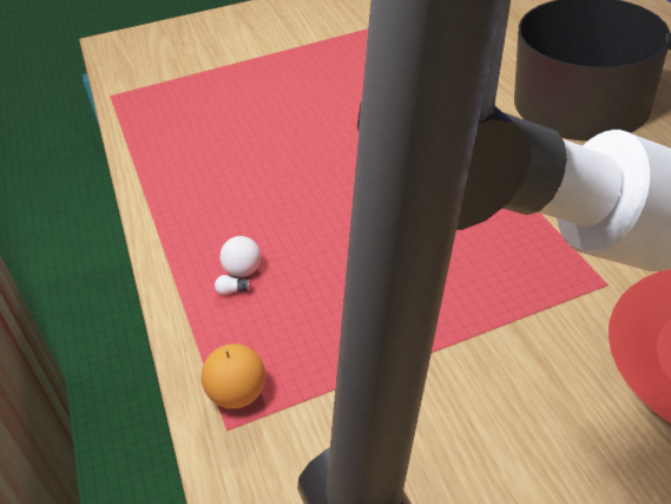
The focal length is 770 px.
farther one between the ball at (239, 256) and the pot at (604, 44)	pot
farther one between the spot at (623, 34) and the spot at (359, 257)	spot at (623, 34)
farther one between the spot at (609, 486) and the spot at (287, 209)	spot at (287, 209)
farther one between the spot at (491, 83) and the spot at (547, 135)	spot at (547, 135)
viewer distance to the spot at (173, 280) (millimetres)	915
